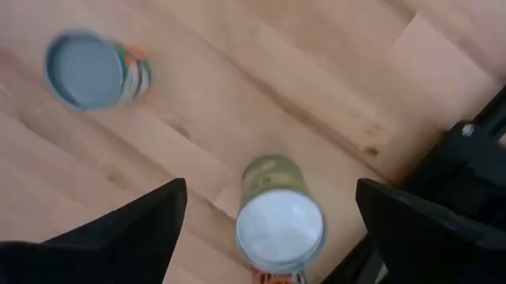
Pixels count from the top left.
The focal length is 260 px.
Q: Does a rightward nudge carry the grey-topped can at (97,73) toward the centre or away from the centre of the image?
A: toward the centre
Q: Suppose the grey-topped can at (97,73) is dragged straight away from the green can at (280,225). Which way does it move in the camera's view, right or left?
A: left
